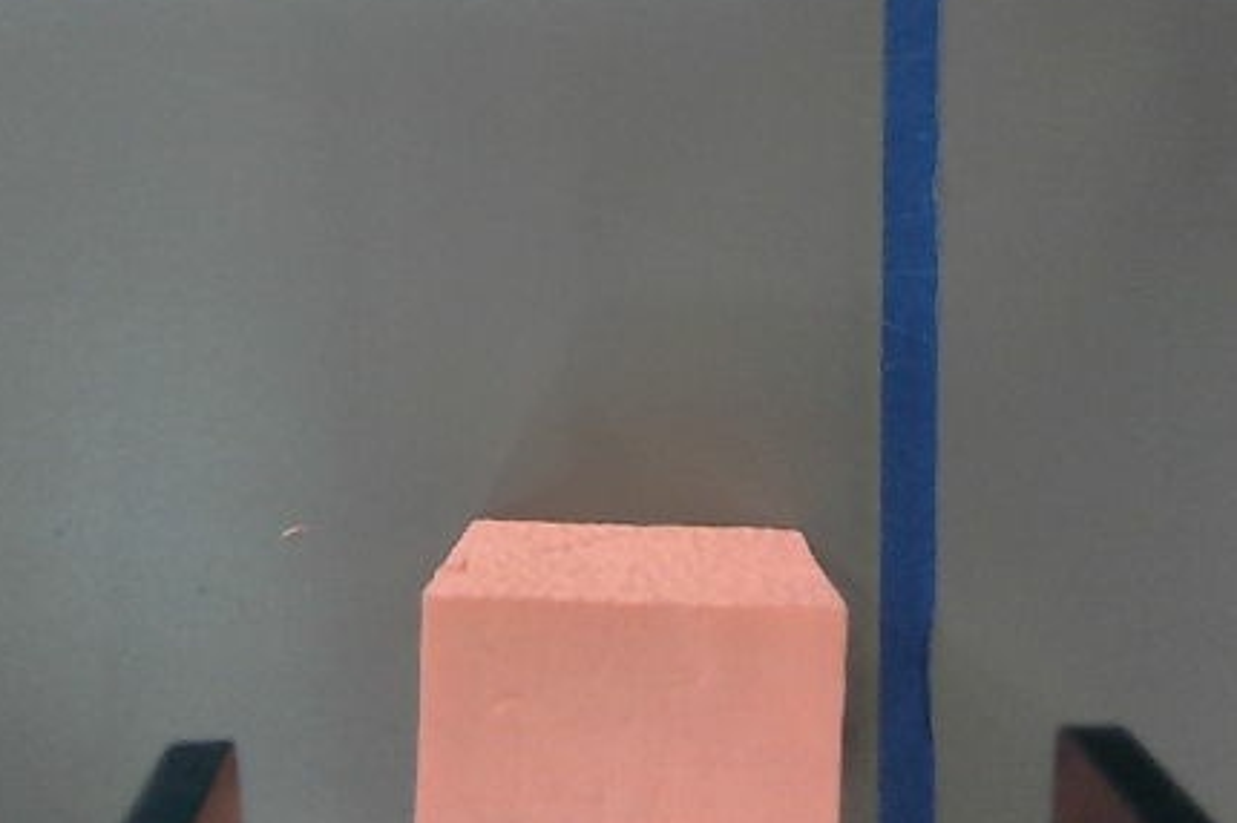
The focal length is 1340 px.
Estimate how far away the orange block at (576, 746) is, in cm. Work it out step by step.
Real size ≈ 5.7 cm
Edges: (422, 744), (839, 752)
Apparent size = √((839 - 422)² + (752 - 744)²) = 417 px
Depth = focal length · real size / apparent size = 1340 · 5.7 / 417 = 18.3 cm
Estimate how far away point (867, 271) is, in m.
0.238
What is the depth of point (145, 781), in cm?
24.8
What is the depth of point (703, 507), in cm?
24.1
